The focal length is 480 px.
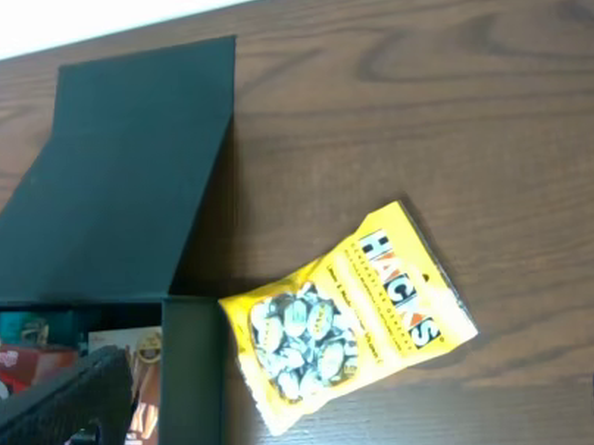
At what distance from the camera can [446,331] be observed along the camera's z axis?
1.105ft

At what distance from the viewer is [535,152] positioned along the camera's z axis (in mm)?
337

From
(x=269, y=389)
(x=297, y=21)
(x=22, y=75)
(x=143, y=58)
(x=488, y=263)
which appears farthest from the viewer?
(x=22, y=75)

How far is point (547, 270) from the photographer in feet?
1.056

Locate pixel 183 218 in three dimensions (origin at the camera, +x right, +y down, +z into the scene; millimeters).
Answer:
(-84, -4, 373)

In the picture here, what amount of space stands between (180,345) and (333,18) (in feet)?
0.981

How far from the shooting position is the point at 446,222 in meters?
0.354

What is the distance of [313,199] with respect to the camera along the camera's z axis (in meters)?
0.396

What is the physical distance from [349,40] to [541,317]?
0.900 feet

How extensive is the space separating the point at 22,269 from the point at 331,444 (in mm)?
272

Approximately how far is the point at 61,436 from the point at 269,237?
0.324 meters

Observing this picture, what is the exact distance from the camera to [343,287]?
348mm

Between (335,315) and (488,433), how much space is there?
0.134 meters

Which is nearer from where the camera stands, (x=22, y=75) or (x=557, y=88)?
(x=557, y=88)

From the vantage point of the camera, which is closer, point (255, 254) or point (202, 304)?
point (202, 304)

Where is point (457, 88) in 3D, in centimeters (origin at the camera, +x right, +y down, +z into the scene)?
(12.9, -10.7, 36.7)

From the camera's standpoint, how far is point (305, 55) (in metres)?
0.422

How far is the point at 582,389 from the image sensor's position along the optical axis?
0.994ft

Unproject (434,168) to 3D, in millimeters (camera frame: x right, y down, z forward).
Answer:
(108, -43, 364)

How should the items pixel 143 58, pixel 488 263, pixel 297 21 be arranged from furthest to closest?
pixel 143 58
pixel 297 21
pixel 488 263

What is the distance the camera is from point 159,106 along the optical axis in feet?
1.529

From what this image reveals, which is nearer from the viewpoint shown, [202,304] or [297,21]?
[202,304]

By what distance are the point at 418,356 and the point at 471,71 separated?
22.5 cm
